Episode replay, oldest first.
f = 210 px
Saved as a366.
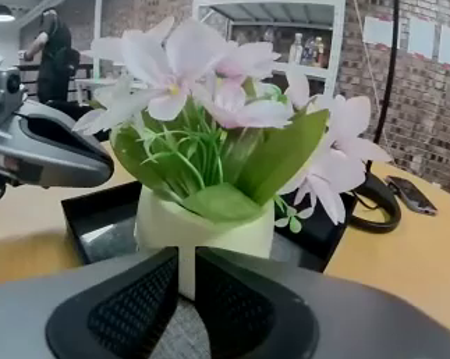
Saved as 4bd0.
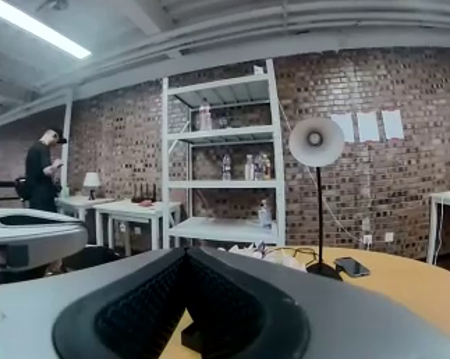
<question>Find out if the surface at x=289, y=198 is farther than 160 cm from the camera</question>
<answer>yes</answer>
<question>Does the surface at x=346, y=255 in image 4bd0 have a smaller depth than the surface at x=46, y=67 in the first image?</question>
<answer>yes</answer>
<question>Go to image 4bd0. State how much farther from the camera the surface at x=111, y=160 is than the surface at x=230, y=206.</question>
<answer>roughly 38.1 cm</answer>
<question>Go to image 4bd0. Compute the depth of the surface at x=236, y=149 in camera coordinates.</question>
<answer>roughly 224.3 cm</answer>
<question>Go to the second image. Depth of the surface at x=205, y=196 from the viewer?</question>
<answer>roughly 233.5 cm</answer>
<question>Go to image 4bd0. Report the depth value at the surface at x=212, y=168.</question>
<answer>roughly 230.0 cm</answer>
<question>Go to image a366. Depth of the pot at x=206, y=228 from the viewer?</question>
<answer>roughly 14.1 cm</answer>
